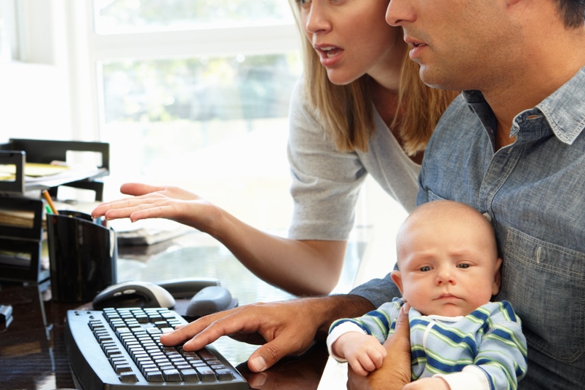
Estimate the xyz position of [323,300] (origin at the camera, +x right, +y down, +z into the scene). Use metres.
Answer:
(0.05, 0.18, 1.30)

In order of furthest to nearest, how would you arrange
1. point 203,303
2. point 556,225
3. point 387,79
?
point 387,79, point 203,303, point 556,225

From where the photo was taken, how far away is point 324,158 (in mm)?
1887

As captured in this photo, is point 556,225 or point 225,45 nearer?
point 556,225

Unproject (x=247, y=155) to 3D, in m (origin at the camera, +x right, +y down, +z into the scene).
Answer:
(-0.18, -0.16, 3.09)

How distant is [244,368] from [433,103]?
0.85 meters

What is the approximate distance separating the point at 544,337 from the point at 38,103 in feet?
6.76

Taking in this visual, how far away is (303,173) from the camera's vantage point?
1.91 m

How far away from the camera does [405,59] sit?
1.70m

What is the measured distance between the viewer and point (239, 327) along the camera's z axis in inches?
46.5

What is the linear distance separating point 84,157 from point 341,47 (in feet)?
4.23

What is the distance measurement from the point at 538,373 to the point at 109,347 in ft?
2.02

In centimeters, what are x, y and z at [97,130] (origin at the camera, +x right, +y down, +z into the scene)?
(-81, -27, 313)

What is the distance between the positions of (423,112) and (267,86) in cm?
138

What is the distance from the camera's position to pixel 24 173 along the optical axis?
170cm

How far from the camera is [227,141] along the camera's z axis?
121 inches

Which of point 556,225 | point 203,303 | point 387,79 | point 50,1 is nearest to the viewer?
point 556,225

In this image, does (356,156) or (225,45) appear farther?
(225,45)

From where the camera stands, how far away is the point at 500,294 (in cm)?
118

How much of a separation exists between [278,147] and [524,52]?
1970mm

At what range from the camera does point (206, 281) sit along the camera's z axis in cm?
161

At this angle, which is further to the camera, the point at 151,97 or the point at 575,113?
the point at 151,97

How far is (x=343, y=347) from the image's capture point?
3.70 feet
